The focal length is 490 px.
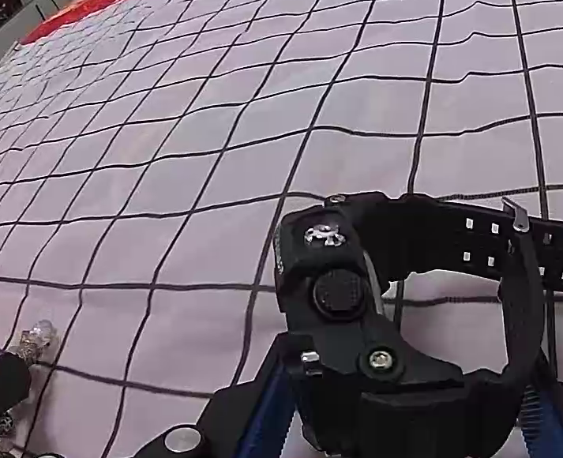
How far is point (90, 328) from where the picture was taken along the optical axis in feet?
0.622

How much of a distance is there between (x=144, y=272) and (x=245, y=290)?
5.3 centimetres

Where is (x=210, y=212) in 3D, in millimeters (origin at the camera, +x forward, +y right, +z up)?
(204, -30, 7)

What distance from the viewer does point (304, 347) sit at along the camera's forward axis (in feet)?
0.263

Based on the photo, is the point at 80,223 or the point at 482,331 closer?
the point at 482,331

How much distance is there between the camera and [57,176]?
288 mm

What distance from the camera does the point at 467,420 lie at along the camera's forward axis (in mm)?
75

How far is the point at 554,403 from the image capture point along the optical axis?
7.4cm

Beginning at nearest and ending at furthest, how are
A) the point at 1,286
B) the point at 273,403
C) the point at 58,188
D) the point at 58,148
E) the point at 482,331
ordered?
the point at 273,403 → the point at 482,331 → the point at 1,286 → the point at 58,188 → the point at 58,148

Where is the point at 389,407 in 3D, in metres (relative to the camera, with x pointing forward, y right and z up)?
(0.071, 0.016, -0.028)

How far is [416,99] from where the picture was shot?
0.207 m

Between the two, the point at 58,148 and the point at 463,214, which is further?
the point at 58,148

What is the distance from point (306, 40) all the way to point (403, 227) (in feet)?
0.679

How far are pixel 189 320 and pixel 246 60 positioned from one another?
0.605 ft

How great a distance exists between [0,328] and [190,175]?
0.419 feet

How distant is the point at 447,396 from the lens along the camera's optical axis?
7.2 cm

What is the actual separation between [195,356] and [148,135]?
157mm

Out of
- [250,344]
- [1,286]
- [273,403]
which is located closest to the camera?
[273,403]

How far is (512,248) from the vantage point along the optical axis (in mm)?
103

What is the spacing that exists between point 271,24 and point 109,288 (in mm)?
220

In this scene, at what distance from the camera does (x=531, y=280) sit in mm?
88

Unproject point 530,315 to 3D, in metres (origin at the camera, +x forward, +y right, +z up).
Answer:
(0.083, 0.047, -0.017)

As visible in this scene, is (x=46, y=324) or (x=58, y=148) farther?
(x=58, y=148)
